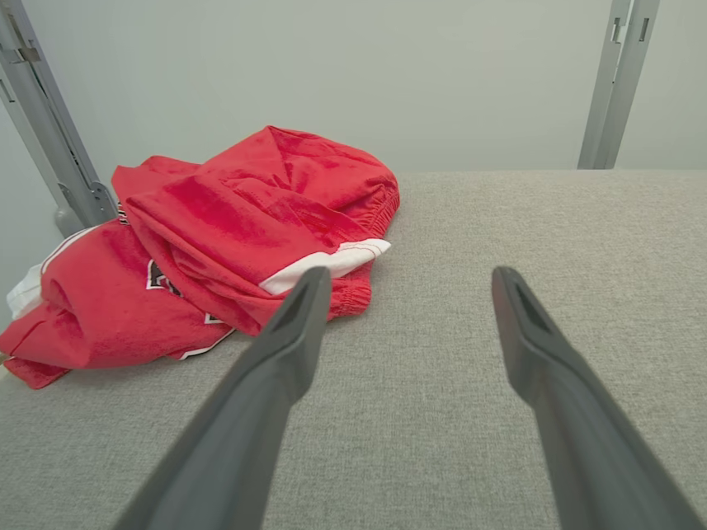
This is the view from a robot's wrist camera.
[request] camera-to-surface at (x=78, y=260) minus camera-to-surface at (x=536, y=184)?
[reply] Approx. -15.6 cm.
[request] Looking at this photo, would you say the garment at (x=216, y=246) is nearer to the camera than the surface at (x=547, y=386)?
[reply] No.
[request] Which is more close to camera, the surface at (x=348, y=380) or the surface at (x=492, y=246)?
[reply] The surface at (x=348, y=380).
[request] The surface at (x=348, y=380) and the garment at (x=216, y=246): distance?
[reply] Approx. 11.6 cm.
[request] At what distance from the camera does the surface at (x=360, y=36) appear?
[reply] Approx. 66.0 cm.
